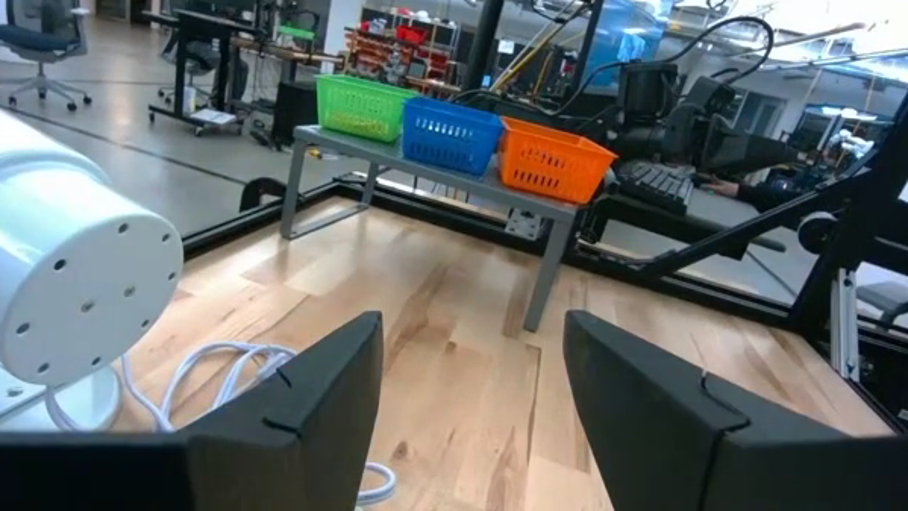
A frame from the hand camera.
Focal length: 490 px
(1) Must the jaws be moved left so they line up with the orange basket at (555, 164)? True or false?
Solution: False.
(2) how far do the fingers have to go forward to get to the orange basket
Give it in cm. No need to be exact.
Solution: 40
(3) Does the white cylinder at (62, 260) lie closer than 9 centimeters to the tips of the claw? True or false?
Solution: False.
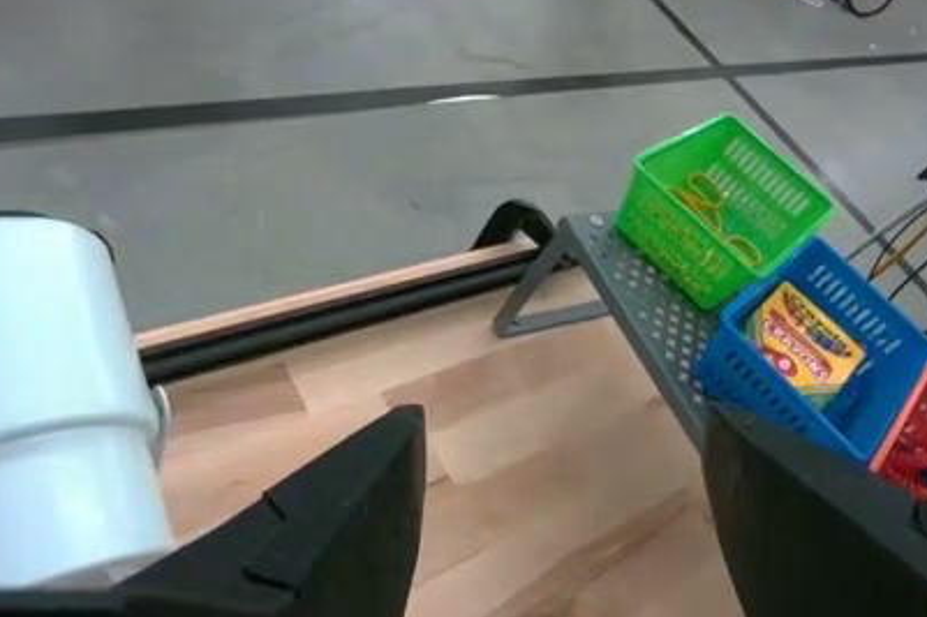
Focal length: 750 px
(4) Must the jaws be moved left so they line up with the white cylinder? True or false?
Solution: True.
(5) how far do the fingers have to go forward to get to the white cylinder
Give it in cm. No need to be exact.
Solution: 15
(6) Does the blue basket at (740, 377) lie closer than 25 centimeters to the tips of the claw? True or false?
Solution: False.
